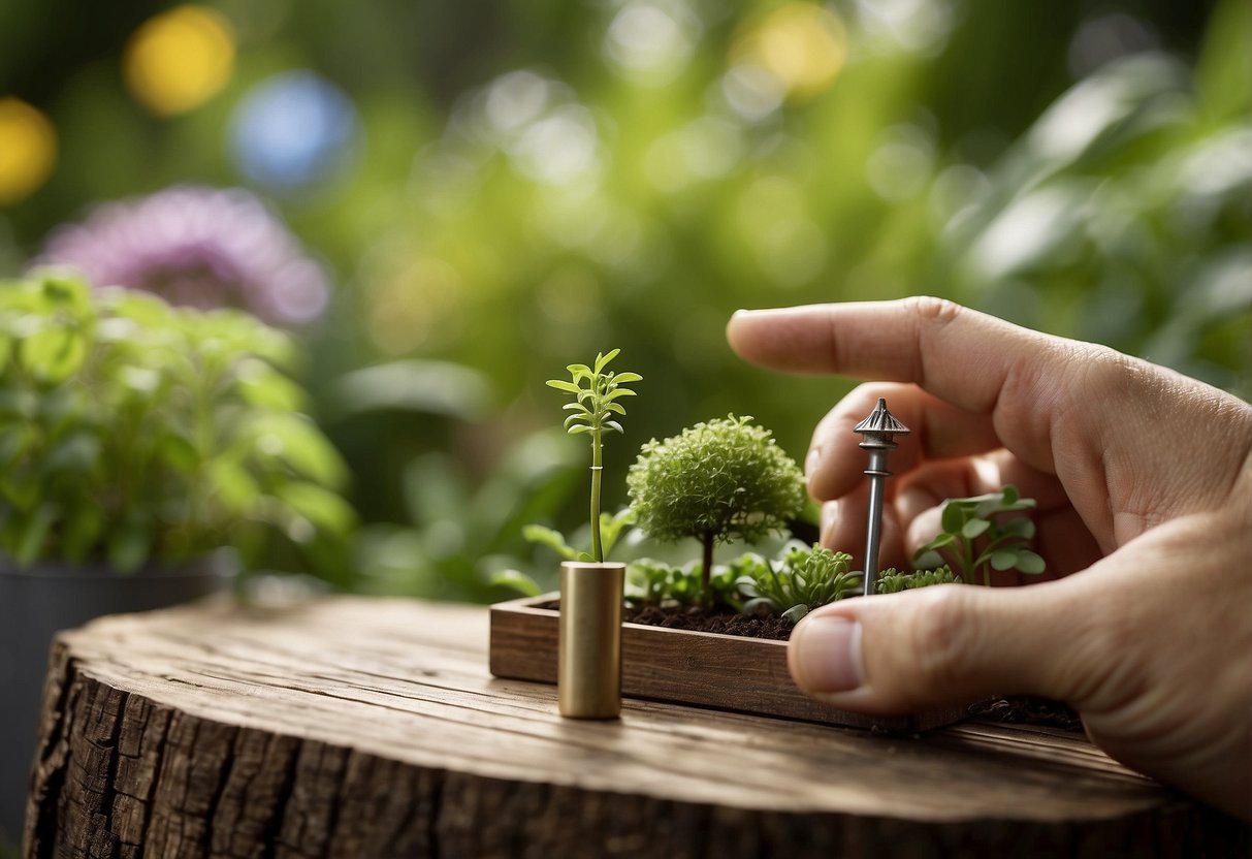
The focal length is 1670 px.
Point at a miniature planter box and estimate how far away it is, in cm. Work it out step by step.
Position in the image: (682, 668)
Endpoints: (491, 630), (964, 717)
Size in the image = √((964 − 491)² + (717 − 630)²) = 481 px
Physical size ≈ 11.1 cm
Distance from the camera = focal length × physical size / size in the image = 1670 × 11.1 / 481 = 38.5 cm
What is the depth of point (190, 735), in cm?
34.8
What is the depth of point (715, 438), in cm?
39.6
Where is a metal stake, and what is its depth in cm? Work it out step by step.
Position in the image: (877, 477)
Endpoints: (868, 595), (880, 398)
Size in the image = √((880 − 868)² + (595 − 398)²) = 197 px
Physical size ≈ 4.5 cm
Distance from the camera = focal length × physical size / size in the image = 1670 × 4.5 / 197 = 38.1 cm
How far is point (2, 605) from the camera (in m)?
0.505
